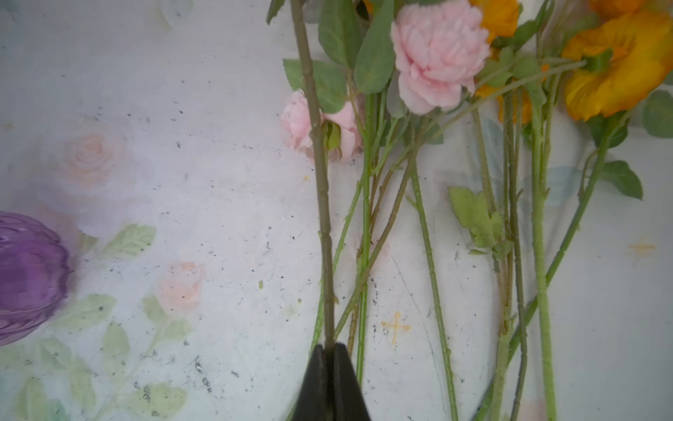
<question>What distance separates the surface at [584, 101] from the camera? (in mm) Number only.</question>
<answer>192</answer>
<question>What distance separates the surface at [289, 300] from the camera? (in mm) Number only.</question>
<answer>215</answer>
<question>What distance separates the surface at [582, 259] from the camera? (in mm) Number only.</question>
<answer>211</answer>
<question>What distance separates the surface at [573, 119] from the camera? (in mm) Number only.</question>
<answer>219</answer>
